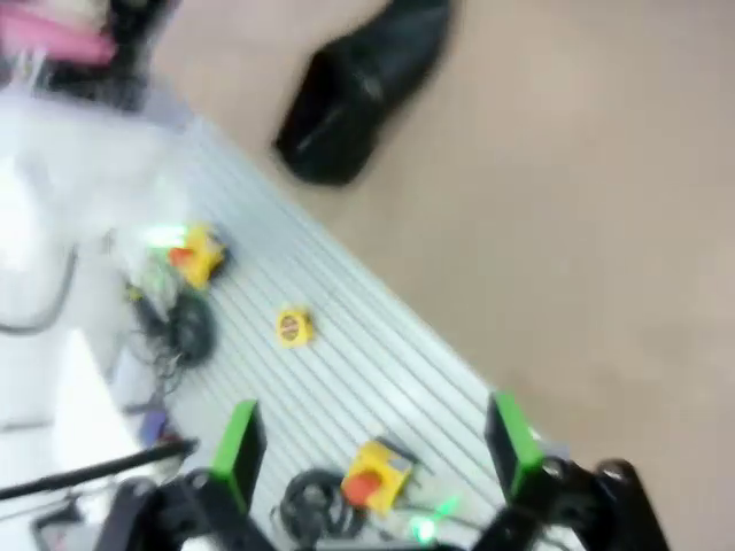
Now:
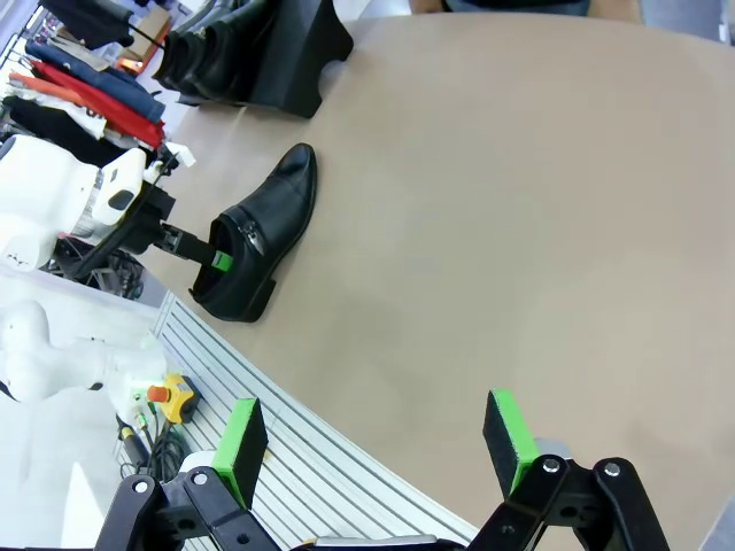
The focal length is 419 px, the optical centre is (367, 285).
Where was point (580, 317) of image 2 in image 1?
out of view
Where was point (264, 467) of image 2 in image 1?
[312, 348]
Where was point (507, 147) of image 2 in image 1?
[692, 65]
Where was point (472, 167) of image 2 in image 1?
[653, 70]
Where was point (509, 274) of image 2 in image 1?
[684, 209]
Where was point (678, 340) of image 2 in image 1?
out of view
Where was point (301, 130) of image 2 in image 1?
out of view
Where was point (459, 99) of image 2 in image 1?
out of view
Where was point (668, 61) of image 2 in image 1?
out of view
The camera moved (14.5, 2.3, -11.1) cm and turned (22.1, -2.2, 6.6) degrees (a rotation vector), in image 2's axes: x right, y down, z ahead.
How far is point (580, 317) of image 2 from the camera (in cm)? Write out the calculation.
Same point in image 1: out of view, so can't triangulate
Depth: about 34.7 cm
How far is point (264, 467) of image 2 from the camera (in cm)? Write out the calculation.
Same point in image 1: (312, 348)
Lens distortion: too large to triangulate
Depth: about 68.0 cm
